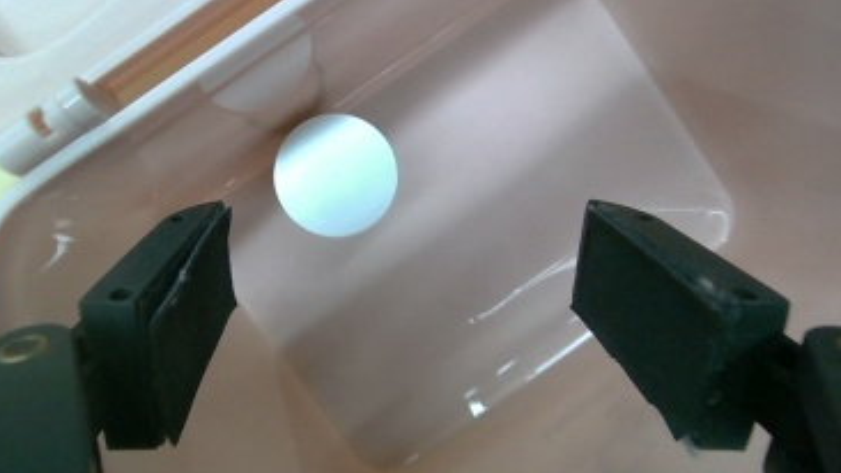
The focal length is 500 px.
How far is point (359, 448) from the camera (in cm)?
22.2
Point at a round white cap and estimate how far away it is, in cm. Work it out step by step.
Position in the image: (336, 175)
Opposite edges: (274, 176), (396, 176)
Span in pixels = 396 - 274 = 122 px
Real span ≈ 3.9 cm
Depth = focal length · real span / span in pixels = 500 · 3.9 / 122 = 16.0 cm
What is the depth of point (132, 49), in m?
0.094
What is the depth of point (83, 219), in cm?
11.5
